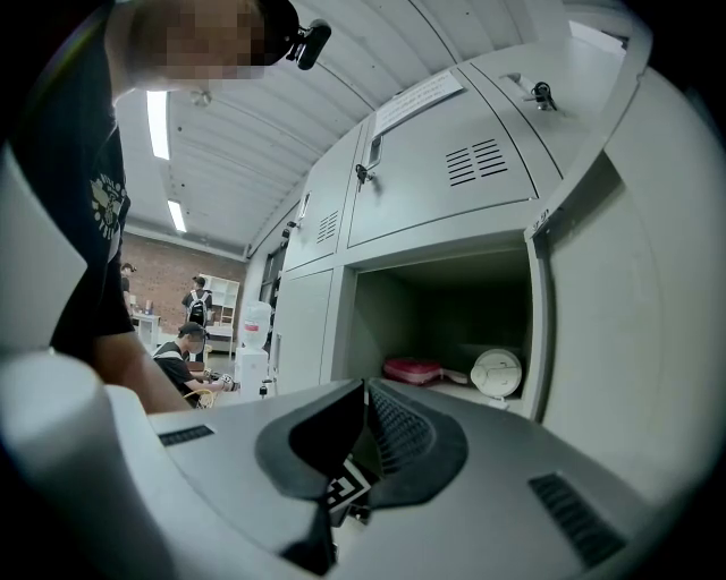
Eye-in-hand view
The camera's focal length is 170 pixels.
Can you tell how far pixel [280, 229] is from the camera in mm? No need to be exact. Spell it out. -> Two thousand seven hundred seventeen millimetres.
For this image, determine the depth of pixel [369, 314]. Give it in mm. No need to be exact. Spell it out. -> Three hundred thirty-one millimetres.
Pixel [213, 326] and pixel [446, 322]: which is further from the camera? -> Pixel [213, 326].
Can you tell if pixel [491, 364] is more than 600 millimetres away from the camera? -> No.
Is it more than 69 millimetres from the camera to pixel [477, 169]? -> Yes.
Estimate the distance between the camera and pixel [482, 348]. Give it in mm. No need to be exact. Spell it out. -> Three hundred eighty-nine millimetres.
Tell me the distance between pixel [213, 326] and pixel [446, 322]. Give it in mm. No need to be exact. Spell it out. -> Five thousand one hundred millimetres.
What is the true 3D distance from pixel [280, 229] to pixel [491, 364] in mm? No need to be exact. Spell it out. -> Three thousand two hundred forty millimetres.
